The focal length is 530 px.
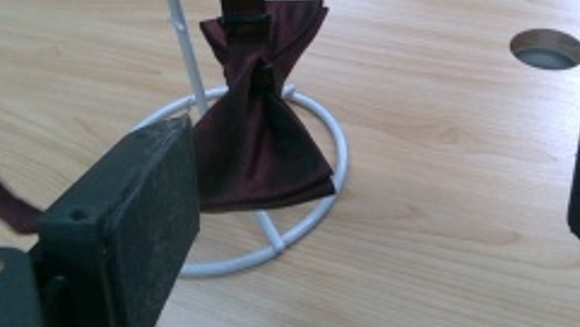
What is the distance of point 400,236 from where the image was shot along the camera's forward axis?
0.249 m

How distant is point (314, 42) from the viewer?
0.364m

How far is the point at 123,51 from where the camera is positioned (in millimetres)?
389

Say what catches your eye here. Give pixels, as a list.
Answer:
- dark red bow tie (261,128)

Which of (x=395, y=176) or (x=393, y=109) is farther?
(x=393, y=109)

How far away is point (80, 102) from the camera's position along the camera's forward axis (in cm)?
35.3

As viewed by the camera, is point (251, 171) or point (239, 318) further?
point (239, 318)

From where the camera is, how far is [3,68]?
1.302ft

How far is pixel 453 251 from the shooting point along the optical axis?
0.240m

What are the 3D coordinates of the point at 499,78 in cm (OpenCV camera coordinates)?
(13.2, -5.4, 31.5)

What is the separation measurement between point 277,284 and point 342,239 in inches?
1.47

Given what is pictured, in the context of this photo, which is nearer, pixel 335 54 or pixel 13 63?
pixel 335 54

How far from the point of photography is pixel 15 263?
0.067 m

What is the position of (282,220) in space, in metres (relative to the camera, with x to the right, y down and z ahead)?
(-0.003, 0.027, 0.262)

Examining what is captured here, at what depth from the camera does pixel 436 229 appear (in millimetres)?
249

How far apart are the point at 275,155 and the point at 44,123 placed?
0.228m

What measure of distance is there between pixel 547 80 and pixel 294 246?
0.190 meters
